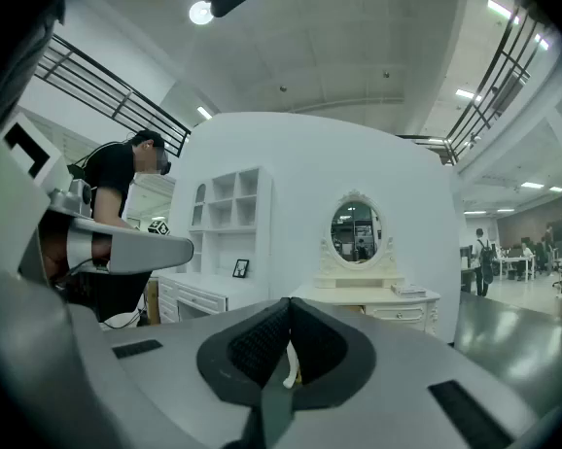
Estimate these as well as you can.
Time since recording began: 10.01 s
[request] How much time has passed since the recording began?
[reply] 10.01 seconds have passed since the recording began.
[request] Quick check: how far is the surface at (275, 141) from the free-standing white partition located at (307, 161), in metres? No need to be exact.
[reply] about 0.5 meters
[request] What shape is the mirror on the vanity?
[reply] Oval
[request] How far away from the viewer does the surface at (234, 243) sit, in metres? No need to be exact.
[reply] about 1.6 meters
[request] So how far away from us is the free-standing white partition located at (307, 161) in this picture, in metres? No need to be exact.
[reply] about 1.4 meters
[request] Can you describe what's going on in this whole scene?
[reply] A wide-angle view looks past a dark gripper toward white furniture set against a curved white wall, inside a large bright indoor space with railings above. A person in a dark top and cap leans forward on the left. On the right, the room opens onto an area with more people and desks.
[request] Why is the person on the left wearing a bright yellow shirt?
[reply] The shirt is black, not yellow.
